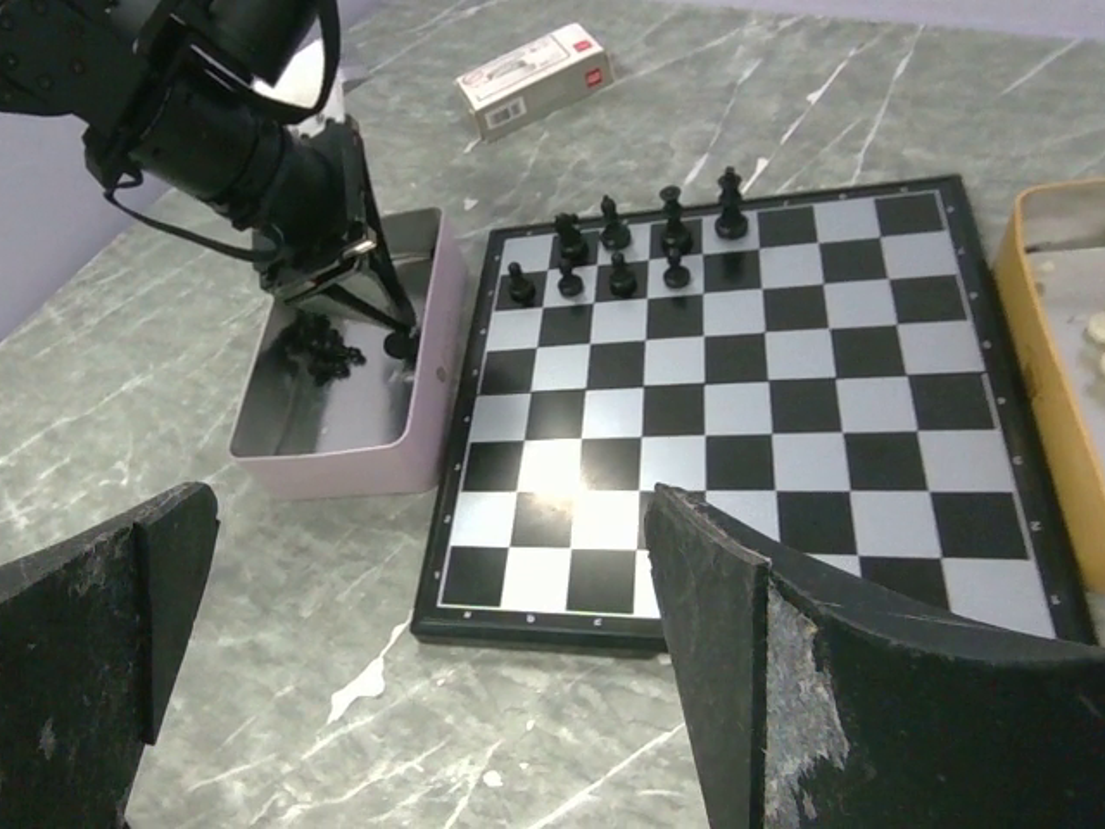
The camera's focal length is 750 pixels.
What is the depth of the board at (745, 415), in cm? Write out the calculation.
True size ≈ 27.9 cm
Edge pixels: (453, 422), (1028, 409)
Apparent size = √((1028 - 453)² + (422 - 409)²) = 575 px
Depth = focal length · true size / apparent size = 750 · 27.9 / 575 = 36.4 cm
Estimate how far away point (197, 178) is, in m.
0.362
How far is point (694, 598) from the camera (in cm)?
11.9
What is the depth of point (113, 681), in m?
0.107
